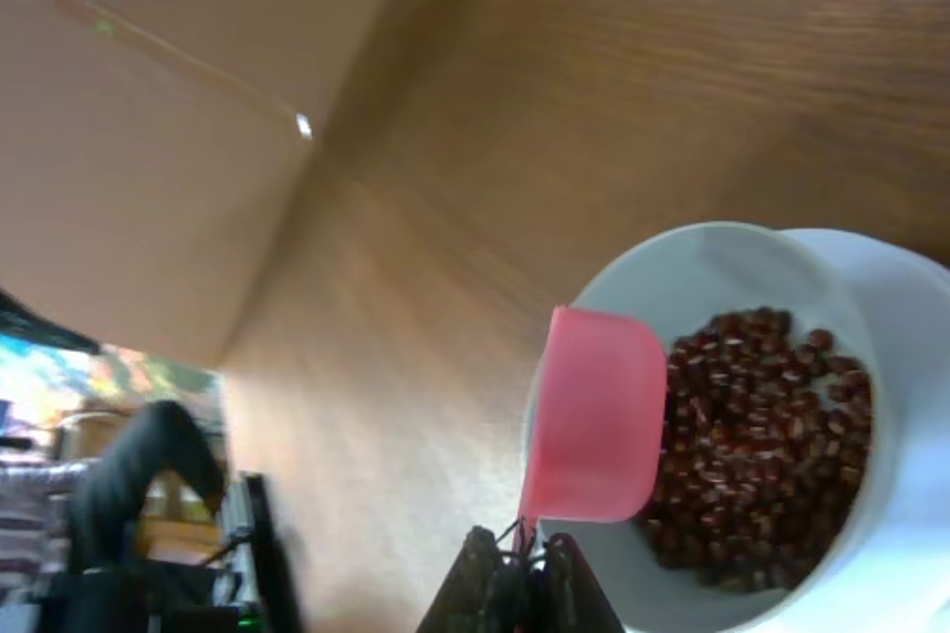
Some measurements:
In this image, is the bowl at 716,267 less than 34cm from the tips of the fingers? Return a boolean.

True

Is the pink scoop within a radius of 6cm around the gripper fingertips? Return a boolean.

True

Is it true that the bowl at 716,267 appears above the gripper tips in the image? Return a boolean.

True

